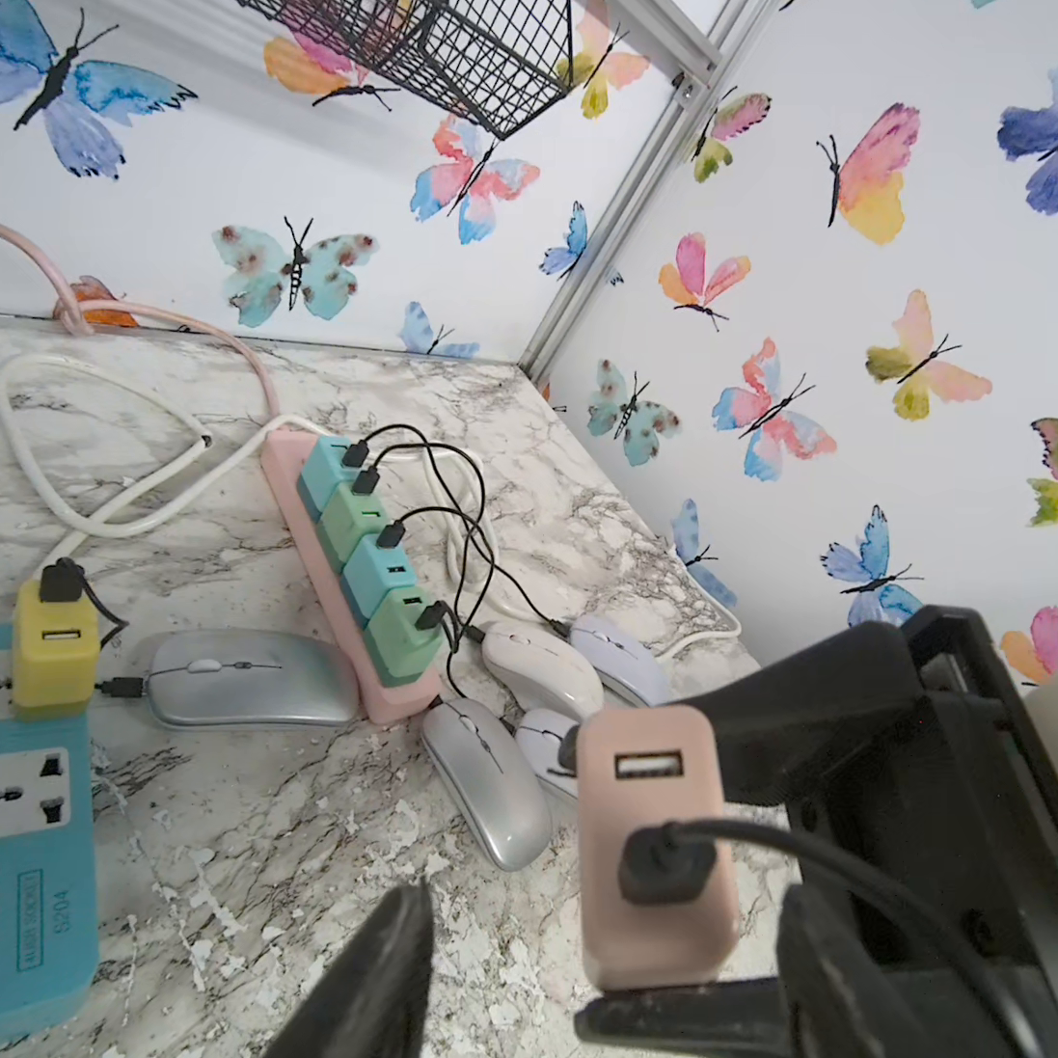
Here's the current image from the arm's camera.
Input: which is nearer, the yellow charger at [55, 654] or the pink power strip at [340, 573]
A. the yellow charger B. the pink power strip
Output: A
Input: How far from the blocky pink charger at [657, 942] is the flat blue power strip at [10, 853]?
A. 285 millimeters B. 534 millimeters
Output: A
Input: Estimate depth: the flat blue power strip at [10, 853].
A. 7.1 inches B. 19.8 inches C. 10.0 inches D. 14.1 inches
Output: C
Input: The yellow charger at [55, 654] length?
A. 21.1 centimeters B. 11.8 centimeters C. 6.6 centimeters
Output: C
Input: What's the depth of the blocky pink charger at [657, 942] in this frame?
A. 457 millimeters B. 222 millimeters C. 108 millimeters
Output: C
